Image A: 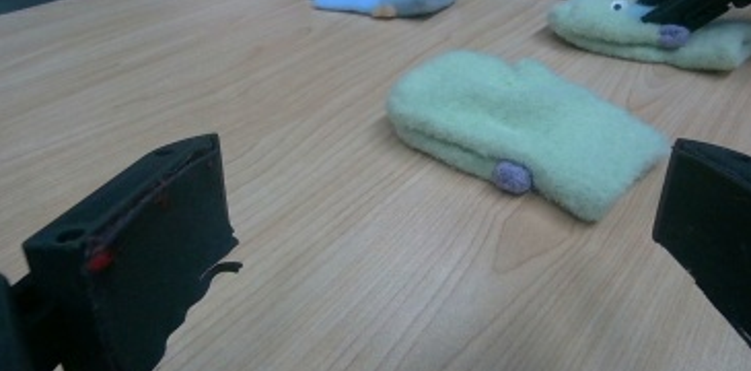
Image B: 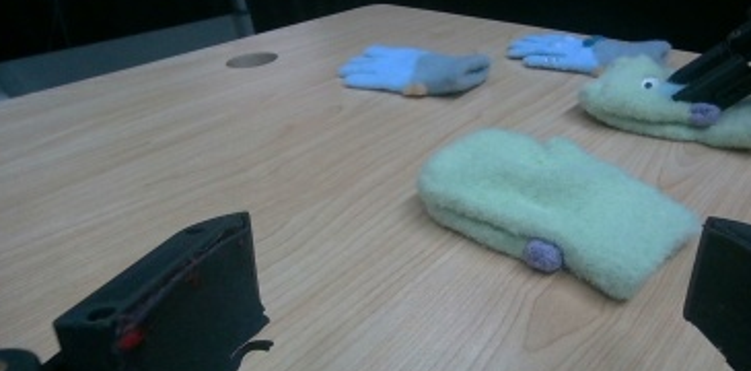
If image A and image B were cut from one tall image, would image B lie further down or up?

up

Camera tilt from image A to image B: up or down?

up

